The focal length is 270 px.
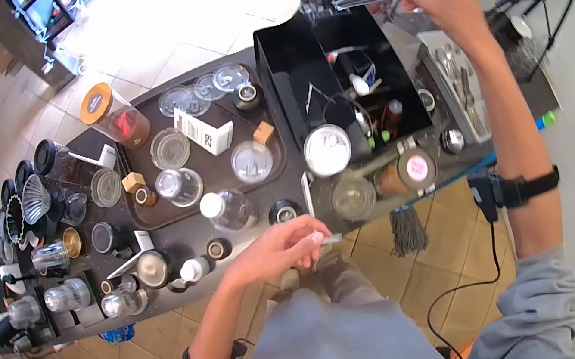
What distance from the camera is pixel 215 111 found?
666 millimetres

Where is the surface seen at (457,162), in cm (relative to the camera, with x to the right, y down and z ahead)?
(55.2, -5.7, 74.0)

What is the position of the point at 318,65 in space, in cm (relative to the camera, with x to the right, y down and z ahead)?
(7.7, -31.7, 68.9)

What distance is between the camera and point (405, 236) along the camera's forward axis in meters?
1.501

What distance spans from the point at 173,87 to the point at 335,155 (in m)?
0.505

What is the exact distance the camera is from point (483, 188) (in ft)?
0.890

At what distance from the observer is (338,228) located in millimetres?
670

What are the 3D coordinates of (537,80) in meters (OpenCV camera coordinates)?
(1.341, -0.570, 0.893)

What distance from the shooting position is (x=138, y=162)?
65.4 centimetres

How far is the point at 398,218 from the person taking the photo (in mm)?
1509

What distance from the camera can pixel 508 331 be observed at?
0.162m

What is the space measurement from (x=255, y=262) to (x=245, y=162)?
336 millimetres

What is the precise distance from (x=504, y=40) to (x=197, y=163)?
55.29 inches

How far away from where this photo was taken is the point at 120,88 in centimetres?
165.8

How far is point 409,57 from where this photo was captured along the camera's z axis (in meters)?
0.744
